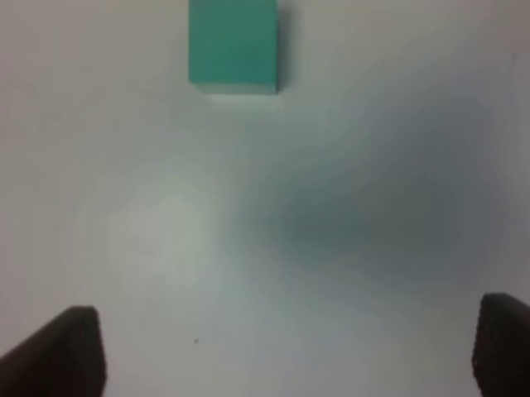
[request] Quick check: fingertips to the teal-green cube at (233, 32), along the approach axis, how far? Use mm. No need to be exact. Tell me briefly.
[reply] The teal-green cube at (233, 32): 142 mm.
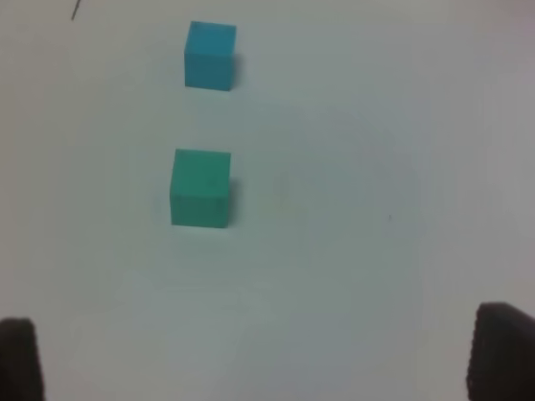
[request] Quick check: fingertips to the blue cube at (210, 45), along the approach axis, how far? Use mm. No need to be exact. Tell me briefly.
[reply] The blue cube at (210, 45): 397 mm.
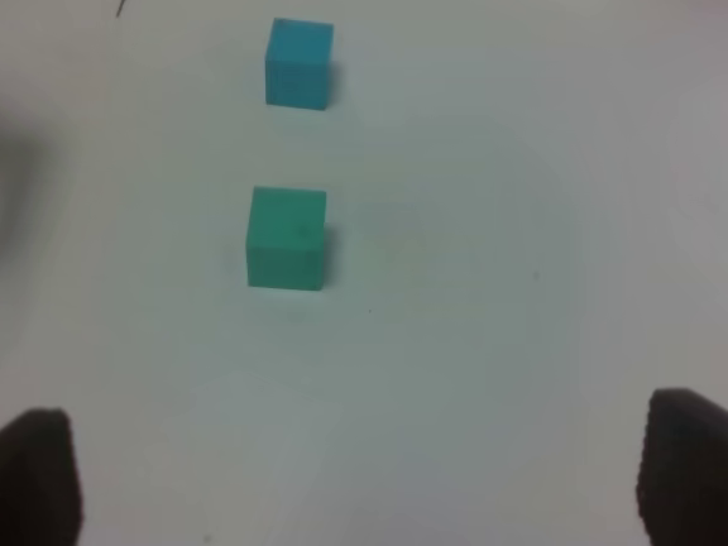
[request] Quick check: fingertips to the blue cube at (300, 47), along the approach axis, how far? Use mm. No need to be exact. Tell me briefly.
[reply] The blue cube at (300, 47): 400 mm.
